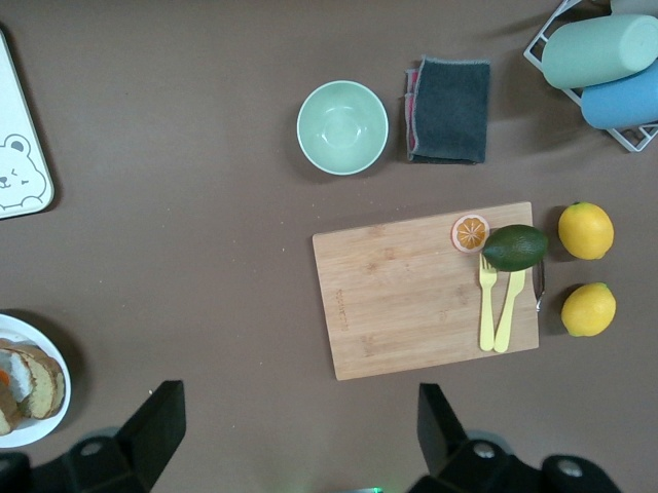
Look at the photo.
The green bowl width, in cm? Leave out the unit.
12.0
How far does the green bowl lie from the point of view of this shot, in cm? Leave out the unit.
55.4
Depth of the egg slice from the viewer, in cm? Leave out the unit.
59.1
What's the distance to the plate at (14, 329) from the camera position, in cm? Leave out the unit.
59.6
